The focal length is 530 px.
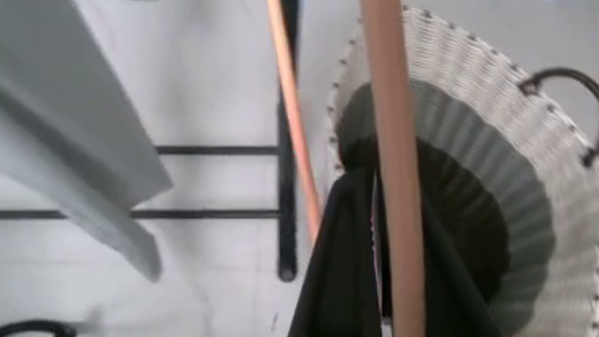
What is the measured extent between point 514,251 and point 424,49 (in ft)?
1.30

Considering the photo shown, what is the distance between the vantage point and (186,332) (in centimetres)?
103.1

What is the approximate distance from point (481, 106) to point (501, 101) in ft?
0.16

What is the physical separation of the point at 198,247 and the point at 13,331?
0.38m

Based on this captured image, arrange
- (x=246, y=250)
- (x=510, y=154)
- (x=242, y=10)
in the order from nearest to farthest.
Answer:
(x=510, y=154), (x=246, y=250), (x=242, y=10)

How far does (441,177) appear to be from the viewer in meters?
1.02

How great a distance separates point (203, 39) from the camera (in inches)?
50.30

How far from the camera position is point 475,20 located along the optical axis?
1.33 metres

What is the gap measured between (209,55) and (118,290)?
0.57m

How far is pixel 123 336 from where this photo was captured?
1025 mm

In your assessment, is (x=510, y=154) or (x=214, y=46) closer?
(x=510, y=154)

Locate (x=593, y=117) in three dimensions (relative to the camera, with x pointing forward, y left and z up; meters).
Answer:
(1.231, -0.705, 0.123)

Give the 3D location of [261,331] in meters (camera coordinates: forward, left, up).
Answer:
(1.036, 0.075, -0.323)

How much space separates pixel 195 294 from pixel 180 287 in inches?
1.28

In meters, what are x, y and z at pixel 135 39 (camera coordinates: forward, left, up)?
(1.269, 0.382, 0.300)

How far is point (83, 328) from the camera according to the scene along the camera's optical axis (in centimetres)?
102.7

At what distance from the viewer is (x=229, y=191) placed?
3.727ft

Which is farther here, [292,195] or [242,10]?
[242,10]

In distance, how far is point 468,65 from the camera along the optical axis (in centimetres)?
80.0

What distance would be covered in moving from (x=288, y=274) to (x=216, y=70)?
507mm

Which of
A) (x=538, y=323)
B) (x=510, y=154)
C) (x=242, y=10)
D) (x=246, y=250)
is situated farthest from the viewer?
(x=242, y=10)

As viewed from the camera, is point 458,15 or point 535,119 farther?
point 458,15

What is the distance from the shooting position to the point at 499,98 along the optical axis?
799 mm
